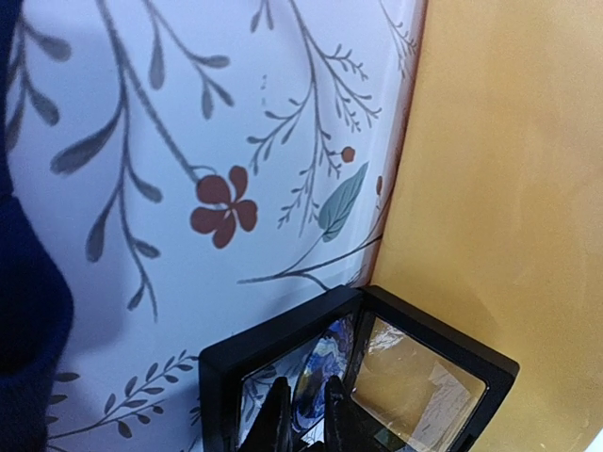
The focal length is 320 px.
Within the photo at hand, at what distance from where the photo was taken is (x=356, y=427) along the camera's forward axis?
0.06m

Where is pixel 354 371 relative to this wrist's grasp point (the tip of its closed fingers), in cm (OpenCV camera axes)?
(2.2, 1.3, 3.9)

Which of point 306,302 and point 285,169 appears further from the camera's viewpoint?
point 306,302

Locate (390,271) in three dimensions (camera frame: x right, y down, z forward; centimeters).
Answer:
(3.7, 2.0, 13.1)

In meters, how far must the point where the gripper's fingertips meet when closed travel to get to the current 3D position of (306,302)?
0.03

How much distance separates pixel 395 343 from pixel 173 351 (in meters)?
0.09

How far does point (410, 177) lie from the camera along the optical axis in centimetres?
12.3

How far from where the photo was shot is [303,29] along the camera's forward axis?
0.07 meters

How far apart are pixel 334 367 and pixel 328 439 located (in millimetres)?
49

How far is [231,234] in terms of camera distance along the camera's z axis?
72 millimetres

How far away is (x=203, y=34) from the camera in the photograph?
0.166 ft

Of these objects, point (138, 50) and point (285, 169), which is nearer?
point (138, 50)

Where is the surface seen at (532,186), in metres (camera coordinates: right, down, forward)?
(0.078, -0.013, 0.090)

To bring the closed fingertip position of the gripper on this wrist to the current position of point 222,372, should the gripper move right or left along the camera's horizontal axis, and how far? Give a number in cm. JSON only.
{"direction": "left", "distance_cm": 2.1}

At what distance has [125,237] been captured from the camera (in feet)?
0.17

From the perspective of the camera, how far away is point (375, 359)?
0.413 feet

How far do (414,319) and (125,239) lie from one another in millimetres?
95

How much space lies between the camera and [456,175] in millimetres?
110

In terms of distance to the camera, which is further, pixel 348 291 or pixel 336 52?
pixel 348 291

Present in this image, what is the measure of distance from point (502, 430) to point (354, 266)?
9.5cm

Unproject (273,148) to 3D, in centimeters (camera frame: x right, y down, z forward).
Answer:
(-0.7, -1.8, 7.5)

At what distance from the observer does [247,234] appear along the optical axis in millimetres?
76

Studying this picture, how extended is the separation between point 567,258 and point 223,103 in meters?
0.11

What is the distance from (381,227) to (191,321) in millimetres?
97

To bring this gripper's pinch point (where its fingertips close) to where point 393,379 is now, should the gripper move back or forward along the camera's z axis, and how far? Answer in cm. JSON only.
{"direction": "forward", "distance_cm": 2.9}

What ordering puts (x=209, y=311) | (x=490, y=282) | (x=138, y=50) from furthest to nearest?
(x=490, y=282), (x=209, y=311), (x=138, y=50)

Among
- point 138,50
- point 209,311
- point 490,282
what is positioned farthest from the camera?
point 490,282
